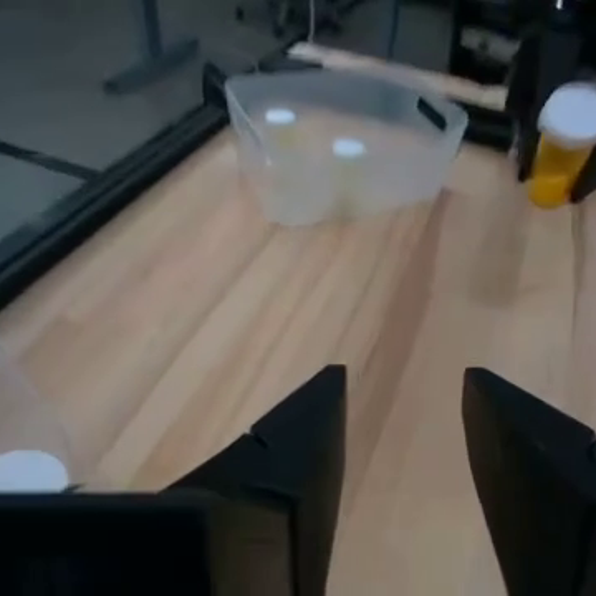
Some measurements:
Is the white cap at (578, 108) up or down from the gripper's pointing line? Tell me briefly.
Shift up.
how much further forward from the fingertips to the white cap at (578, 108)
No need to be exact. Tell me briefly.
I'd say 134 mm.
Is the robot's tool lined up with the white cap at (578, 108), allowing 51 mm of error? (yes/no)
no
